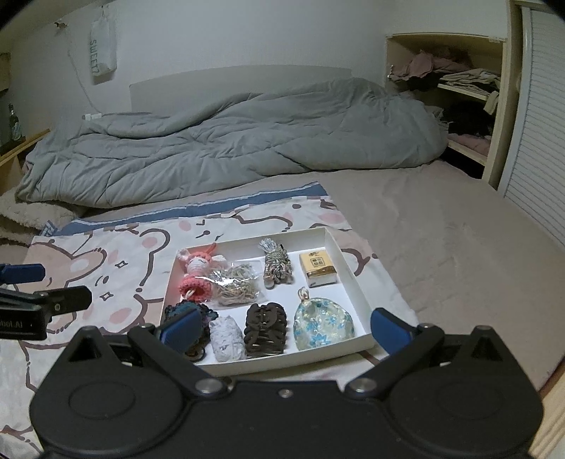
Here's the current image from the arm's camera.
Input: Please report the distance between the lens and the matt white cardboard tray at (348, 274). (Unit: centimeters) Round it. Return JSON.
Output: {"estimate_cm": 44}
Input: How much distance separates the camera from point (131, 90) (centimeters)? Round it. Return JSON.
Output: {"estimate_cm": 97}
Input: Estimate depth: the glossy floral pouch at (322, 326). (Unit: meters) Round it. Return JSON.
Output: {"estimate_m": 0.37}
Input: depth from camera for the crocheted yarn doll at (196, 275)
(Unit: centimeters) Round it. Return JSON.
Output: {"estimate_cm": 45}
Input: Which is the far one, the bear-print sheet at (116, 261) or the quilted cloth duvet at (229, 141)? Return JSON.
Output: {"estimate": "quilted cloth duvet"}
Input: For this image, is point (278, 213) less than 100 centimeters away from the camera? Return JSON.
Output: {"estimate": true}
